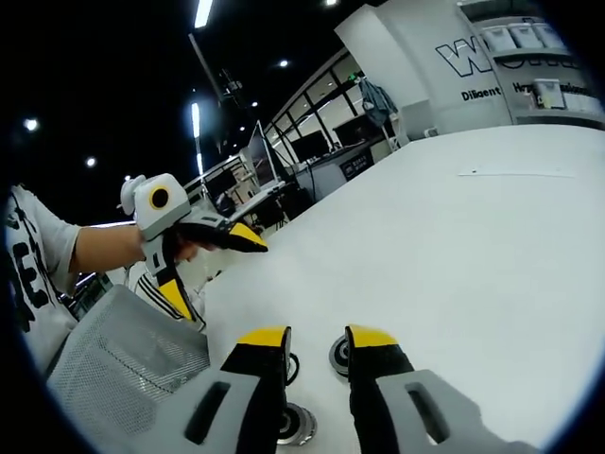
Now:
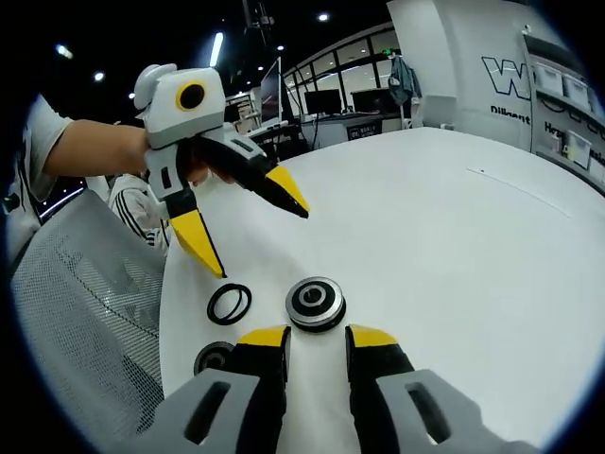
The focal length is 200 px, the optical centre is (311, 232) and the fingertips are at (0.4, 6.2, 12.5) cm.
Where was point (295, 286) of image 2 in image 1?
[334, 342]
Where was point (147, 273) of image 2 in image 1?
[188, 352]
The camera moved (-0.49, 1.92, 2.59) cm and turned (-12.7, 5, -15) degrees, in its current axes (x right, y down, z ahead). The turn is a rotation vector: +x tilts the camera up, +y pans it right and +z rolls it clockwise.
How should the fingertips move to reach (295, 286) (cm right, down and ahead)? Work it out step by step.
In image 1: (334, 342)
Lens distortion: too large to triangulate
Depth ≈ 14.9 cm
Right of the camera = (x - centre x) · depth / focal length = (295 - 311) · 14.9 / 200 = -1.2 cm
Down from the camera = (y - centre y) · depth / focal length = (286 - 232) · 14.9 / 200 = 4.0 cm
Offset = (right, down, depth) - fingertips = (-1.2, 4.0, 14.9) - (0.4, 6.2, 12.5) = (-1.6, -2.2, 2.4) cm
Is that point where the fingertips would close? no
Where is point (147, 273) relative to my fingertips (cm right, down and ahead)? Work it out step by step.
In image 1: (188, 352)
Lens distortion: too large to triangulate
Depth ≈ 22.2 cm
Right of the camera ≈ -24.7 cm
Down from the camera ≈ 6.2 cm
Offset = (right, down, depth) - fingertips = (-24.7, 6.2, 22.2) - (0.4, 6.2, 12.5) = (-25.1, 0.0, 9.7) cm
Is that point where the fingertips would close? no
